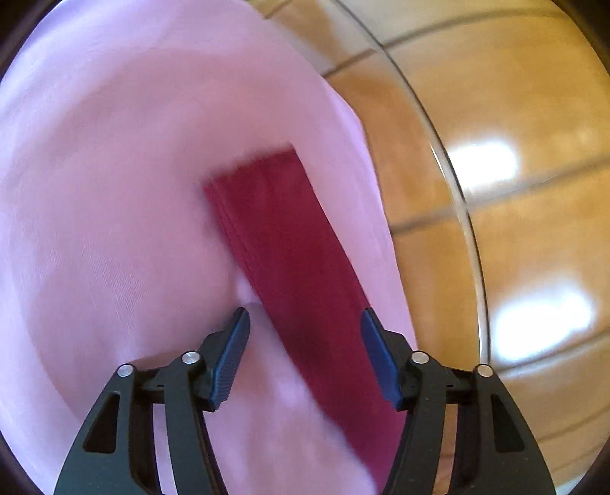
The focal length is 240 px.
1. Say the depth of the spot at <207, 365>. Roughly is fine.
about 7 cm
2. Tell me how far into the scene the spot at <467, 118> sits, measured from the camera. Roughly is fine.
about 30 cm
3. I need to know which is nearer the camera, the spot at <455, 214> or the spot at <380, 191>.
the spot at <455, 214>
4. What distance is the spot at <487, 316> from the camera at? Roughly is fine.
about 37 cm
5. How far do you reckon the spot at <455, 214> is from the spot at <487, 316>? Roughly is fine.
about 23 cm
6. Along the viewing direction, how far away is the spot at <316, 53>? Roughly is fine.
about 42 cm
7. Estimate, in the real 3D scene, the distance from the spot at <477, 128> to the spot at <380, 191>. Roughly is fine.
about 24 cm
